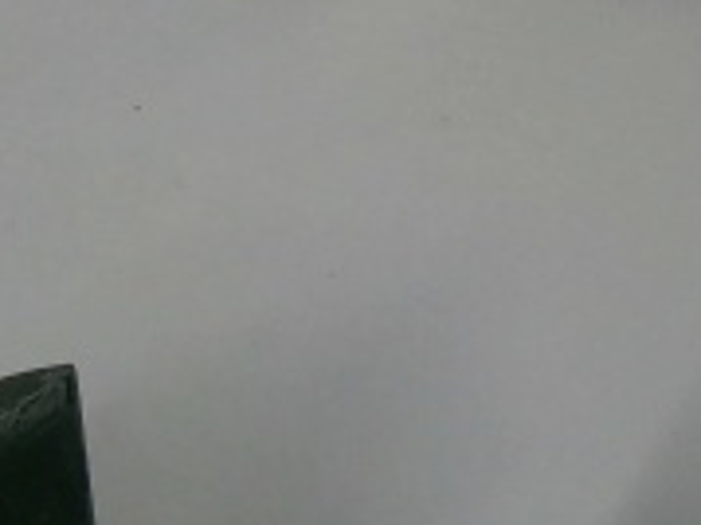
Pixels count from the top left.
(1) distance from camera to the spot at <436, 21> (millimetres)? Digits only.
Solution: 217
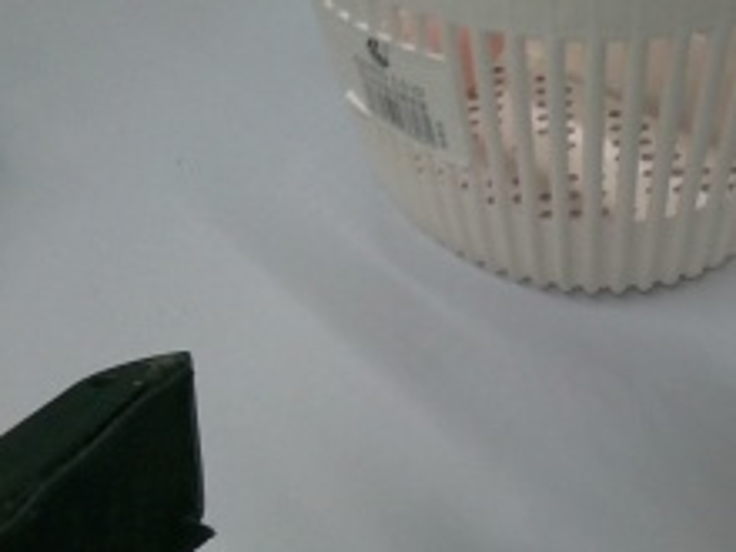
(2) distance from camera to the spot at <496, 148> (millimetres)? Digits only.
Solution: 170
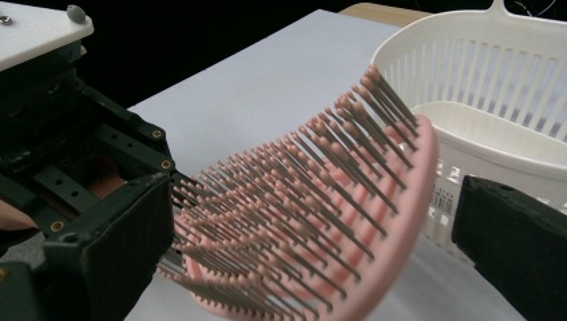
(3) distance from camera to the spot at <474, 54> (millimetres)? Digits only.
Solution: 201
